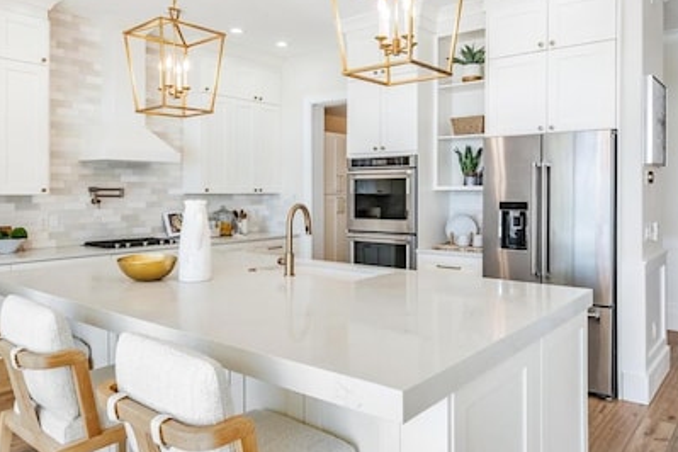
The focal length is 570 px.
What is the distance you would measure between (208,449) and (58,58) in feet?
14.3

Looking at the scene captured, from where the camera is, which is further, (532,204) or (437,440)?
(532,204)

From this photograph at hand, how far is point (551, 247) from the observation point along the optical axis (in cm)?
367

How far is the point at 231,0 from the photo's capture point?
4.28m

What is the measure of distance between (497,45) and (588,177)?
3.81ft

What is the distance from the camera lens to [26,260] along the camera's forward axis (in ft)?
12.7

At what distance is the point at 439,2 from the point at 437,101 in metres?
0.78

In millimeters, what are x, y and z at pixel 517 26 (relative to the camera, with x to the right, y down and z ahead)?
(1241, -1389, 3855)

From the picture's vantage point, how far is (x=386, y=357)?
1385 millimetres

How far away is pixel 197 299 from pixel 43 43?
310 cm

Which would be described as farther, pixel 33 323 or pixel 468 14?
pixel 468 14

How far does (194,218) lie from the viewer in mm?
2463

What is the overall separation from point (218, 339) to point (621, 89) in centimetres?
304

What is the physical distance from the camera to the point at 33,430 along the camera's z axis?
187 centimetres

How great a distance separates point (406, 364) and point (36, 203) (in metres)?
4.11

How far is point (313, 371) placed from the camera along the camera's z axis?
133 cm

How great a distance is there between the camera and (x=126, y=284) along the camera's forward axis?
2.50 meters

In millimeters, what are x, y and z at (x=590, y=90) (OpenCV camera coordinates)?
(1615, -869, 3569)

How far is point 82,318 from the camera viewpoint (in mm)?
2098

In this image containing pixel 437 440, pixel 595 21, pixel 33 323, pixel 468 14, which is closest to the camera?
pixel 437 440

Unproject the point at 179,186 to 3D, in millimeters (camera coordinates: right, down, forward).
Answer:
(-1523, -387, 5434)

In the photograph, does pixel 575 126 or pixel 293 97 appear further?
pixel 293 97

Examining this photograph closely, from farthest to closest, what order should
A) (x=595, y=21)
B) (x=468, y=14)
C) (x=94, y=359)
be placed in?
1. (x=468, y=14)
2. (x=595, y=21)
3. (x=94, y=359)
